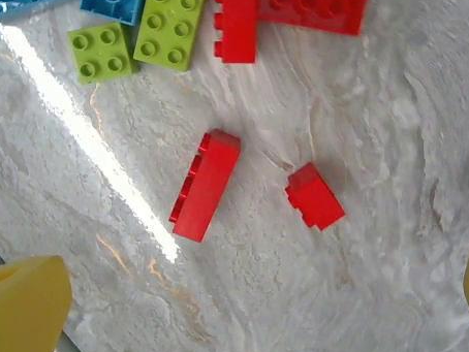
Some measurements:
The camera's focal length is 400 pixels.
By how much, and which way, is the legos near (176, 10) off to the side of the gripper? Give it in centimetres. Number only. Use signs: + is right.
-5.1

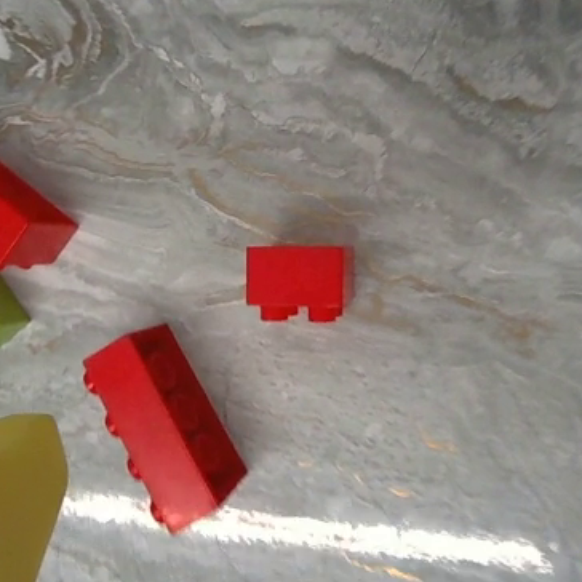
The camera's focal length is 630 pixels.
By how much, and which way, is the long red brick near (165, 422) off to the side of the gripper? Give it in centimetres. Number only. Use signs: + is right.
-5.7

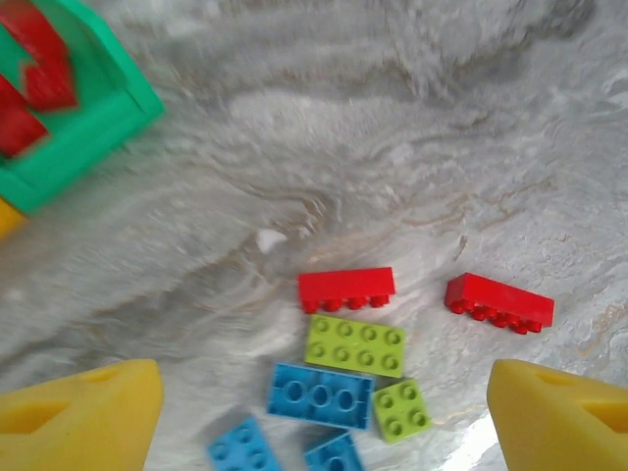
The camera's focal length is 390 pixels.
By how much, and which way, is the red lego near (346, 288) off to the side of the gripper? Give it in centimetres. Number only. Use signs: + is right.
1.5

